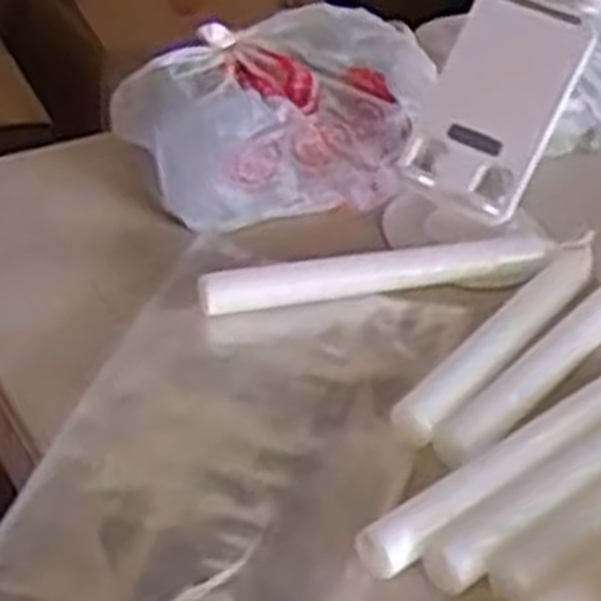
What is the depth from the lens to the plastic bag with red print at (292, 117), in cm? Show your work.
Edge pixels: (109, 122), (437, 74)
Actual size across the line of sight ≈ 19.0 cm
Apparent size = √((437 − 109)² + (122 − 74)²) = 331 px
Focal length ≈ 1190 px
Depth = focal length × actual size ÷ apparent size = 1190 × 19.0 ÷ 331 = 68.3 cm
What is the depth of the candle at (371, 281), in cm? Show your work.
Edge pixels: (199, 293), (584, 246)
Actual size across the line of sight ≈ 20.6 cm
Apparent size = √((584 − 199)² + (293 − 246)²) = 388 px
Depth = focal length × actual size ÷ apparent size = 1190 × 20.6 ÷ 388 = 63.2 cm
